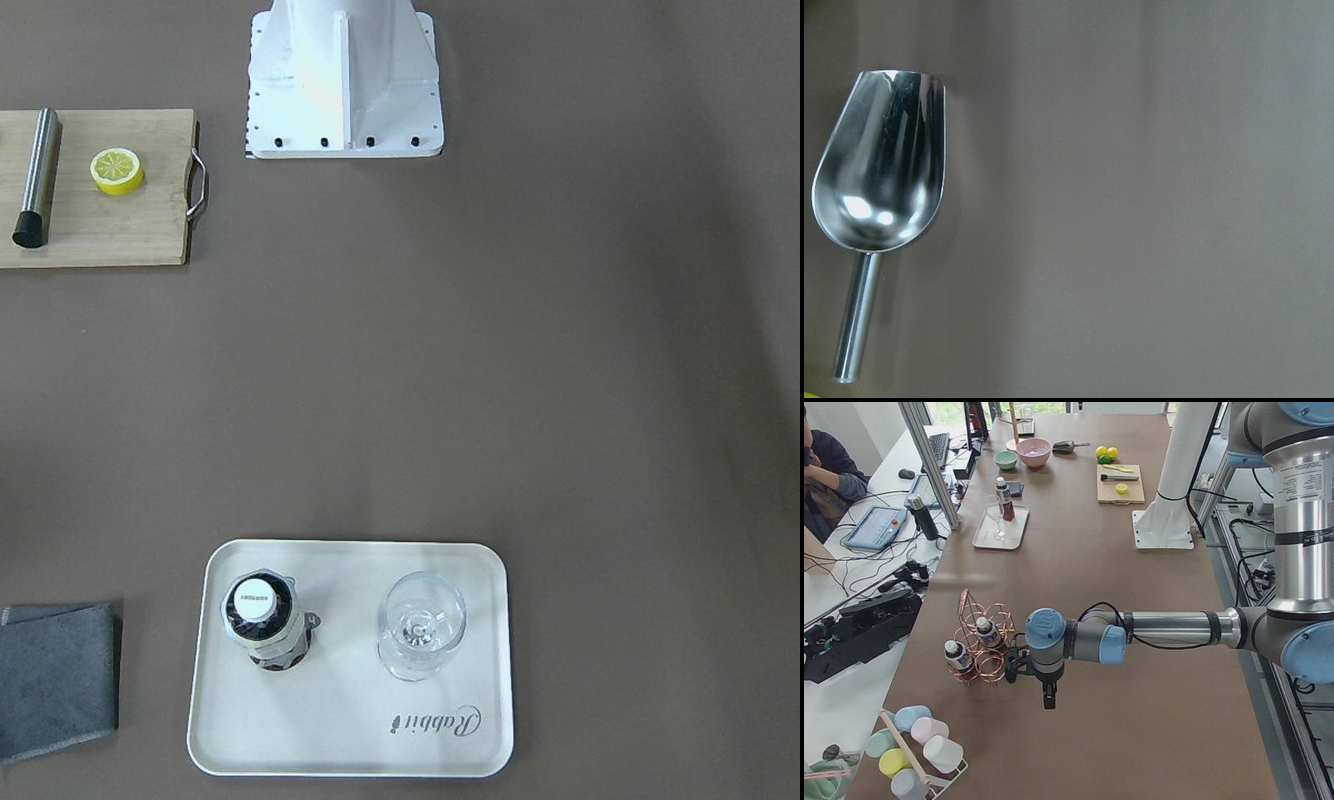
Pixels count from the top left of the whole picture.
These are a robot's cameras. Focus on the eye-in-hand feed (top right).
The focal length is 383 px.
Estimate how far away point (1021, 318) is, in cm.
32.2
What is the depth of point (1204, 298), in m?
0.315
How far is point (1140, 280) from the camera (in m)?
0.317
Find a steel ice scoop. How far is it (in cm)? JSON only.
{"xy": [883, 166], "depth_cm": 28.7}
